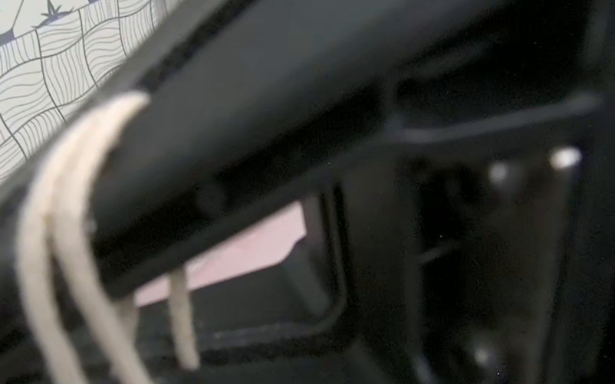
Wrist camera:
Operator: Can you tell me which is farther away, the surface at (93, 113) or the surface at (35, 104)? Answer in a sentence.
Robot: Of the surface at (93, 113) and the surface at (35, 104), the one with the larger depth is the surface at (35, 104).
Operator: Can you tell me which is farther away, the surface at (248, 280) or the surface at (115, 88)? Answer in a sentence.
Robot: Of the surface at (248, 280) and the surface at (115, 88), the one with the larger depth is the surface at (248, 280).
Operator: Can you tell me which is farther away, the surface at (297, 354) or the surface at (118, 37)? Answer in a sentence.
Robot: Of the surface at (297, 354) and the surface at (118, 37), the one with the larger depth is the surface at (118, 37).
Operator: Distance of the surface at (118, 37) relative to the surface at (93, 113)? Answer in a sentence.
Robot: The distance from the surface at (93, 113) to the surface at (118, 37) is 69.2 centimetres.
Operator: How far is it from the surface at (115, 88) over to the surface at (297, 354)? Answer in a sentence.
Robot: A straight line from the surface at (115, 88) to the surface at (297, 354) would be 4.1 centimetres long.
